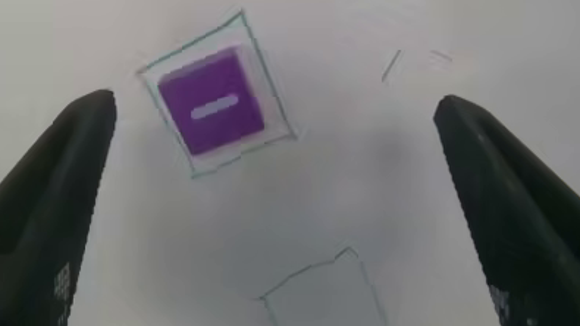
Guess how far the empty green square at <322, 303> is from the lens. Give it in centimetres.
That's 22.6 centimetres.
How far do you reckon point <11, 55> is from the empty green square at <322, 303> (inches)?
Estimated: 6.6 inches.
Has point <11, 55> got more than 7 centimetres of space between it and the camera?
yes
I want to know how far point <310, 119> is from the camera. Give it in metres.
Somewhere near 0.189 metres.
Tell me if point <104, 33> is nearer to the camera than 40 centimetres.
yes
